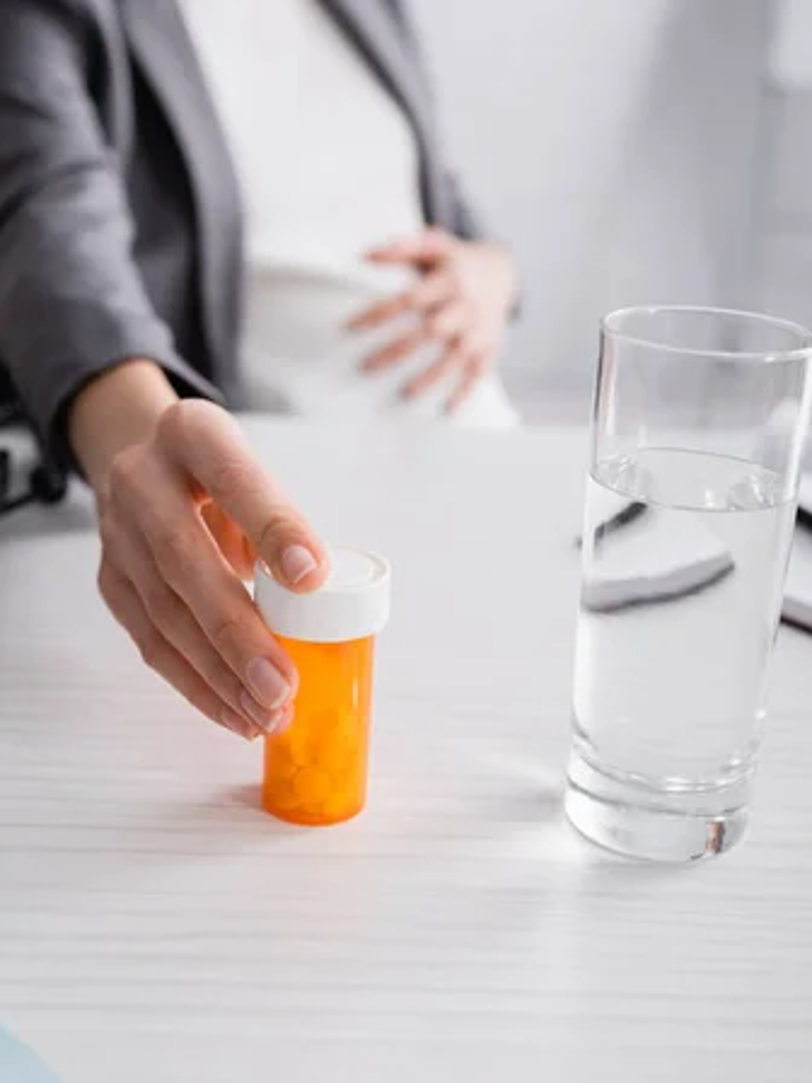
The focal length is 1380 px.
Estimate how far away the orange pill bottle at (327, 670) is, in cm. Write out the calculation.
Endpoints: (329, 553), (329, 826)
Actual size: about 10.0 cm
Size in pixels = 826 - 553 = 273 px
Distance = focal length * actual size / size in pixels = 1380 * 10.0 / 273 = 50.5 cm
